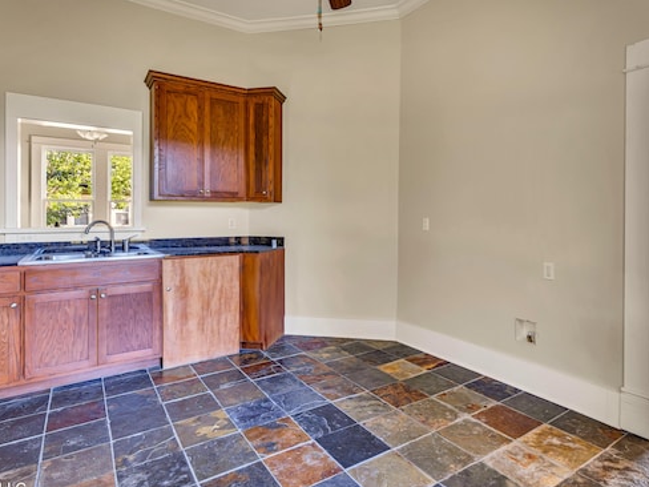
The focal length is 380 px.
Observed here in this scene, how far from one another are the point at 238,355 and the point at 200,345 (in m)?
0.34

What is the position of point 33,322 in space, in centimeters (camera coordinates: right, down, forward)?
(-196, 53, 267)

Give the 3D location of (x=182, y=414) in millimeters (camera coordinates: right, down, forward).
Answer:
(-862, 1039, 2403)

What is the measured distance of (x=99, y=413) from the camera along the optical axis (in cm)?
243

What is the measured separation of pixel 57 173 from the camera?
10.5ft

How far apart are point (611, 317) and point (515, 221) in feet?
2.71

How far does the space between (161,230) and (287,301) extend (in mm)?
1392

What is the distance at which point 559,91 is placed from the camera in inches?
94.8

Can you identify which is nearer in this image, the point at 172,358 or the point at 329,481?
the point at 329,481

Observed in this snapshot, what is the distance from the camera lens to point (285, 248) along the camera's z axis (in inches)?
155

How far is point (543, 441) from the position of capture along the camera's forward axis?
2065 mm

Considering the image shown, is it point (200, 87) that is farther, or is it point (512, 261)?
point (200, 87)

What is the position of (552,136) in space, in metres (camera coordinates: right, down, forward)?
(1.50, -0.71, 2.45)

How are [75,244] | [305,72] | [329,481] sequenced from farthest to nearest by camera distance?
[305,72], [75,244], [329,481]

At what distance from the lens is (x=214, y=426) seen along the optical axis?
2259 mm

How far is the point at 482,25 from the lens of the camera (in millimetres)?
2861

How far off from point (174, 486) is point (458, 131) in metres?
2.97

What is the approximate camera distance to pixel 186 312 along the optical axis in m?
3.22

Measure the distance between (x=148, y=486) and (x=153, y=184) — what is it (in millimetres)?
2380

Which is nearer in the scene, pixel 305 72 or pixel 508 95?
pixel 508 95

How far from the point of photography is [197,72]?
3718mm

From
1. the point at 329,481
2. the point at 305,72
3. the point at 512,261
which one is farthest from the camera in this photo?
the point at 305,72

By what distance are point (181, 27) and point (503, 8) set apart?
2.83 meters
